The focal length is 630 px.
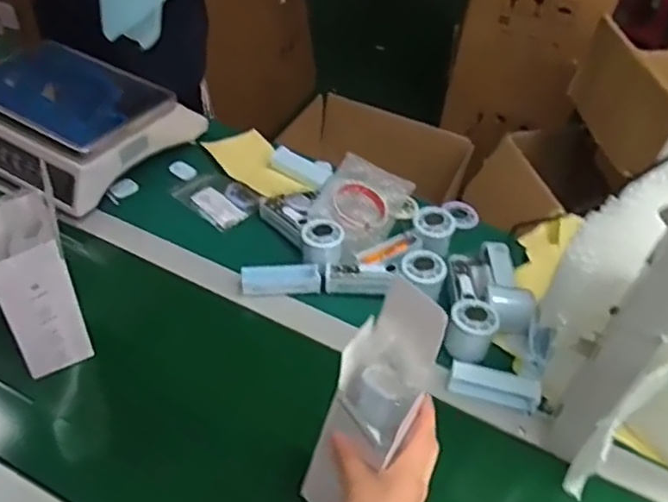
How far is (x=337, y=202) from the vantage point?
0.916 meters

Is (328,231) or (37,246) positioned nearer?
(37,246)

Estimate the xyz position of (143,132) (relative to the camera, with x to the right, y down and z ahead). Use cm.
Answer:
(-28.1, -17.4, 91.3)

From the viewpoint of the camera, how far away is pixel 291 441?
0.799 meters

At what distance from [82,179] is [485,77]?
4.575 ft

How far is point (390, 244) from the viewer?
87.1cm

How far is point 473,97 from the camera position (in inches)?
77.72

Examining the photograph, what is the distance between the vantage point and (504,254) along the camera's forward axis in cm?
89.3

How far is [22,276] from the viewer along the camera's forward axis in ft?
1.990

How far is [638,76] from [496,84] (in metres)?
0.523

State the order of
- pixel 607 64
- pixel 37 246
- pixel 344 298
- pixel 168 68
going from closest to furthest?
1. pixel 37 246
2. pixel 344 298
3. pixel 168 68
4. pixel 607 64

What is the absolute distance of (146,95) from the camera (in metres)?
0.941

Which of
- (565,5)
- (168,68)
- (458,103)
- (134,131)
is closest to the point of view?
(134,131)

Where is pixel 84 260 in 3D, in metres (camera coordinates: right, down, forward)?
(-0.354, 0.013, 0.882)

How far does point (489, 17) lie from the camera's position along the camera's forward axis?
179.0 cm

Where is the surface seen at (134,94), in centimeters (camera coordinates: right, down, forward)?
(-30.2, -23.6, 93.6)

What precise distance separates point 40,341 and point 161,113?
0.404 metres

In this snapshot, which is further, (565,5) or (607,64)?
(565,5)

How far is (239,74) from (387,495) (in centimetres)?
194.5

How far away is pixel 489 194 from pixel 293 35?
996 millimetres

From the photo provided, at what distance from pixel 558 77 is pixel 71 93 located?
1349 millimetres

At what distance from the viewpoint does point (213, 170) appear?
1017 millimetres

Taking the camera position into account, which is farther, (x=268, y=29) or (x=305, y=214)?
(x=268, y=29)
